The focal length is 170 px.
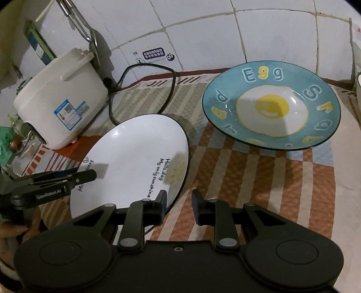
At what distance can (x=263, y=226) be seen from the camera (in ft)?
0.21

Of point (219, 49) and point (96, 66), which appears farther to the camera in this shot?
point (96, 66)

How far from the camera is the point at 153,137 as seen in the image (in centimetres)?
25.0

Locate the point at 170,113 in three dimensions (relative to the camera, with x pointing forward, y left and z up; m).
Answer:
(0.292, 0.013, 0.076)

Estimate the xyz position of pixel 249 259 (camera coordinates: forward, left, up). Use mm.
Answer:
(45, -24, -35)

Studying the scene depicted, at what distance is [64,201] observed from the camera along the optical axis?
26.9 cm

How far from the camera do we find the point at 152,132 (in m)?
0.25

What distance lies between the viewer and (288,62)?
0.764ft

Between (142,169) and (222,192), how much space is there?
118 mm

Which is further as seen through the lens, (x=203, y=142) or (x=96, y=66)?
(x=96, y=66)

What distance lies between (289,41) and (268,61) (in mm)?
66

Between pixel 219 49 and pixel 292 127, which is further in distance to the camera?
pixel 219 49

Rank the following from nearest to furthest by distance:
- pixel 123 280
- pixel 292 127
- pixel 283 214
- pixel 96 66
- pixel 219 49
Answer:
pixel 123 280
pixel 283 214
pixel 292 127
pixel 219 49
pixel 96 66

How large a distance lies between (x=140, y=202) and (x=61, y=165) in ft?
1.26

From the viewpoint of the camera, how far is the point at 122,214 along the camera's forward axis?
85mm

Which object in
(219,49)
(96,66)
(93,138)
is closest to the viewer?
(219,49)

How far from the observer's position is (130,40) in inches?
13.15

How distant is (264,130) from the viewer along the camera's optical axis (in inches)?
7.57

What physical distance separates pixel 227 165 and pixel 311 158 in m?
0.10

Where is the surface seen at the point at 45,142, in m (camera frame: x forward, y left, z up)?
(0.345, 0.350, 0.035)

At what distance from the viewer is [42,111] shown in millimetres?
285

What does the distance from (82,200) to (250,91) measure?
31.7 centimetres
